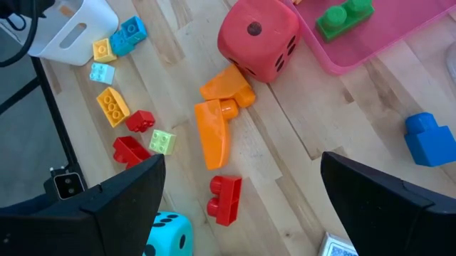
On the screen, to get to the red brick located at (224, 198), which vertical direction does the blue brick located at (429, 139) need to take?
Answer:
Down.
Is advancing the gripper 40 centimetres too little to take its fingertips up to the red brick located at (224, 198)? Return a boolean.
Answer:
False
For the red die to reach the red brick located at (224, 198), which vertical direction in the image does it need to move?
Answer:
Down.
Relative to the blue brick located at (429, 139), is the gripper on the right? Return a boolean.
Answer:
False
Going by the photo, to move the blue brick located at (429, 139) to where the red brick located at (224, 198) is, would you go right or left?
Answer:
Left.
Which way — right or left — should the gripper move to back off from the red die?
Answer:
Left.
